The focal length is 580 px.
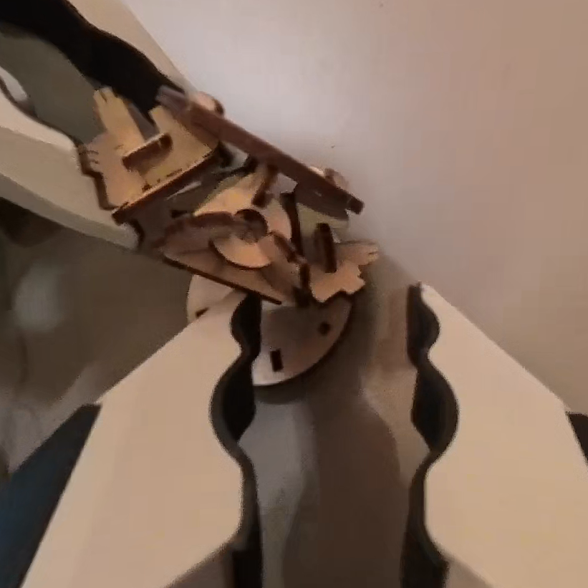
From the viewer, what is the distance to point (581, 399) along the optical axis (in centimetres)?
13.2

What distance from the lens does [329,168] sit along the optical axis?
0.18 metres

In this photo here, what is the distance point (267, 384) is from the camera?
16.7cm

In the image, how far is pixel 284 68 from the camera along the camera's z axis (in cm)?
20.0

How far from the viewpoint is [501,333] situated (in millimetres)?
145

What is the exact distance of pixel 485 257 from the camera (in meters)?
0.15

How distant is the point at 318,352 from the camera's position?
0.16m

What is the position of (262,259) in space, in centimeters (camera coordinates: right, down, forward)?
(-0.6, -0.7, 12.8)

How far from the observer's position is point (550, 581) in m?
0.06

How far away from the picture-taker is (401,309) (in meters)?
0.16
